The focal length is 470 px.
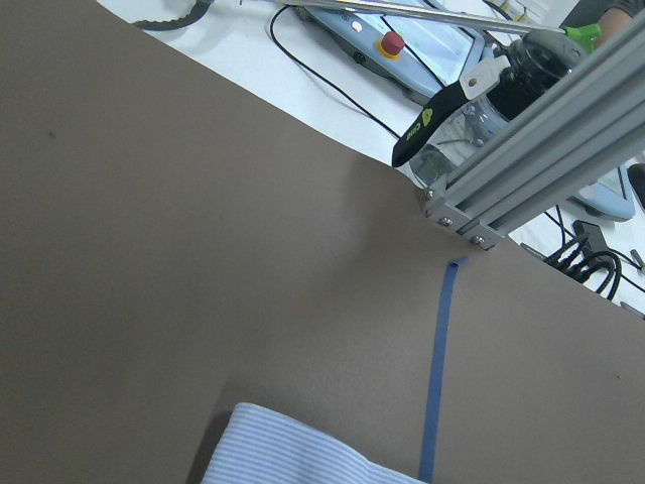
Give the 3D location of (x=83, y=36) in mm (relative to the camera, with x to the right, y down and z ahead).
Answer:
(-157, -136, 306)

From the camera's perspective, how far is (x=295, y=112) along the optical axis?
0.523 meters

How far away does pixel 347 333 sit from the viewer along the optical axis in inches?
11.69

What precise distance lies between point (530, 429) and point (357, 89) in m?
0.432

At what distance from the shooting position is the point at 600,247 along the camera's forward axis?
66.2 cm

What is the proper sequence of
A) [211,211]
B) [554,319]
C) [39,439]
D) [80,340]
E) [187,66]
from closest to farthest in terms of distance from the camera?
[39,439] → [80,340] → [211,211] → [187,66] → [554,319]

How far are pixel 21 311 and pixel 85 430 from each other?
6.3 centimetres

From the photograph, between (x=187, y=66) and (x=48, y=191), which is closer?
(x=48, y=191)

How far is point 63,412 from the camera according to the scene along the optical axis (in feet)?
0.690

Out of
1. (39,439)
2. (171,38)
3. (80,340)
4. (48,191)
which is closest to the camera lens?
(39,439)

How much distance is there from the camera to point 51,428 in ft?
0.674

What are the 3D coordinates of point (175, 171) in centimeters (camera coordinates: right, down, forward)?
(-9.2, -4.5, 29.2)

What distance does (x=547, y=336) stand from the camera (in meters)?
0.383

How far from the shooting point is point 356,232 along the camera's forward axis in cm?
33.8

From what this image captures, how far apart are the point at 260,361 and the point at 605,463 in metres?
0.280

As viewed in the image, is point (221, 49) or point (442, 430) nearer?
point (442, 430)

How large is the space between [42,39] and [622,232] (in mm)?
794

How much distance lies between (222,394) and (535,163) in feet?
0.825

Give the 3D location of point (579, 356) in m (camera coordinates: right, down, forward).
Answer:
(0.215, 0.093, 0.391)

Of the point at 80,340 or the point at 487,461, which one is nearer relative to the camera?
the point at 80,340

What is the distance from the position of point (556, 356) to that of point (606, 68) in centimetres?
22.6

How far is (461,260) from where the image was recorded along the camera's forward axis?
376mm

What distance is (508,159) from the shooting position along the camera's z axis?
0.324 m
